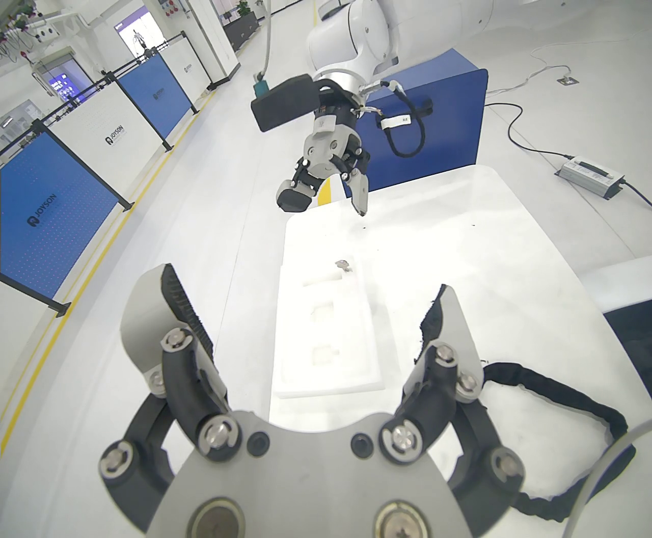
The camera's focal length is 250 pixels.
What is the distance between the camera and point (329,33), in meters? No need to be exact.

It's 0.29 m away.

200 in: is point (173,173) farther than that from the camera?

No.

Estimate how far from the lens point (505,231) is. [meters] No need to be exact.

Its depth is about 0.51 m.

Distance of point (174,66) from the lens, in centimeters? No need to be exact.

About 407 cm from the camera.

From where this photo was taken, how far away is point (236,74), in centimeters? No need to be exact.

I'd estimate 531 cm.

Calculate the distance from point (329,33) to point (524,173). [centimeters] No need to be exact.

Around 159 cm.

